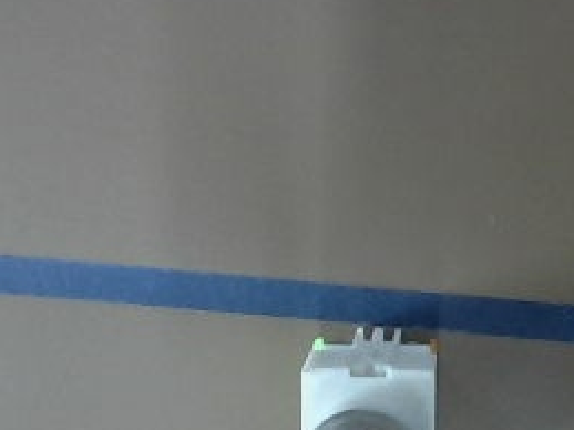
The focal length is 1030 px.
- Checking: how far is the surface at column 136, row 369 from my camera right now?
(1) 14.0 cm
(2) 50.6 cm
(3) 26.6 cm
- 3
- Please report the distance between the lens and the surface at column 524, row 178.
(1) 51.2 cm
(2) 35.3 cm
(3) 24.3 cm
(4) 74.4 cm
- 3
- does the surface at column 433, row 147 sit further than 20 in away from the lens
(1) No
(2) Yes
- 1
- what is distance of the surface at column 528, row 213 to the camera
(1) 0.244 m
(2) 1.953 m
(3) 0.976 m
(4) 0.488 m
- 1
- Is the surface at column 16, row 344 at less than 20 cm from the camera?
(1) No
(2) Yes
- 1
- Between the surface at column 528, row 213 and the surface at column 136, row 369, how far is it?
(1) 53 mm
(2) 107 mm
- 2
